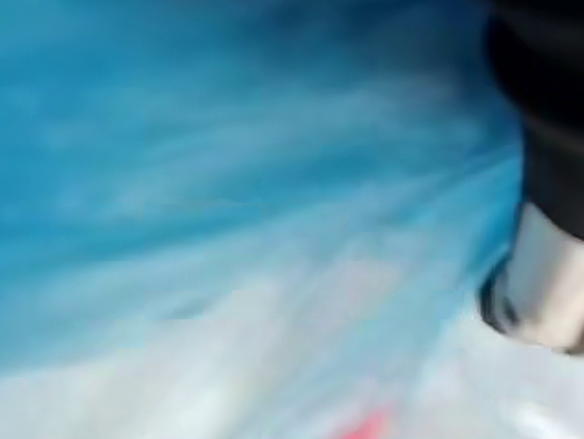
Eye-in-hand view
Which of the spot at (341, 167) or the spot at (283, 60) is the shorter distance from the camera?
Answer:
the spot at (341, 167)
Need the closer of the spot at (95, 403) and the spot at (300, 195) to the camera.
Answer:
the spot at (300, 195)
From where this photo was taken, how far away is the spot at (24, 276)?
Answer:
19 cm
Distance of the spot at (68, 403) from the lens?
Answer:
19 cm
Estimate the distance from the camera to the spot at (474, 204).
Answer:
14 cm
